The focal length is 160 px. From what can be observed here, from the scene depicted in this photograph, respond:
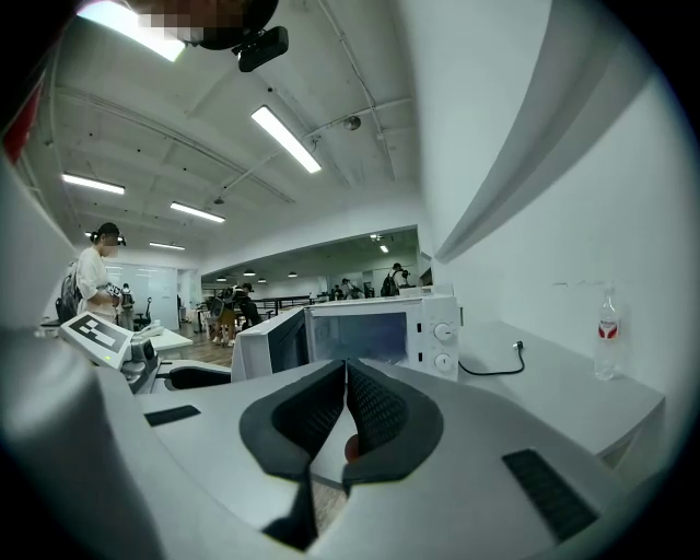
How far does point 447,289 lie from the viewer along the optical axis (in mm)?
2036

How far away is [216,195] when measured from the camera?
3095 mm

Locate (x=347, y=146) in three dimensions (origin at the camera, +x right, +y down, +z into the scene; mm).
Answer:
(-18, -1954, 2081)

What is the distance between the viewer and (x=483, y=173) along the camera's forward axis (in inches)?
21.41

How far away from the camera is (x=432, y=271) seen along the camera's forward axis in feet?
8.570

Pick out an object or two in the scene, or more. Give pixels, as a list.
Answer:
- microwave (371,334)

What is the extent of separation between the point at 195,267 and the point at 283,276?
11.756 ft

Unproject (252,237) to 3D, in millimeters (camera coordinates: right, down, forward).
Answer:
(-2667, -1100, 4151)

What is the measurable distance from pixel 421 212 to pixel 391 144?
3.992ft

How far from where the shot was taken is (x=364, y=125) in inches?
66.50

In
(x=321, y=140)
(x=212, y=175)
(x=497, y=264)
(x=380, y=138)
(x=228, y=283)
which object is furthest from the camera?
(x=228, y=283)

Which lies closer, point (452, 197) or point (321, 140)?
point (452, 197)

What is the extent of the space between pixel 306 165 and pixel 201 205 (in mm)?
3564

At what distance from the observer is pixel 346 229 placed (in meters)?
3.158

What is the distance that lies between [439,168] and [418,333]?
151.1 centimetres

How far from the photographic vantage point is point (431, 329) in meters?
0.359

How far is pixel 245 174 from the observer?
2.041 metres

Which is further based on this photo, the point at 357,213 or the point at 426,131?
the point at 357,213
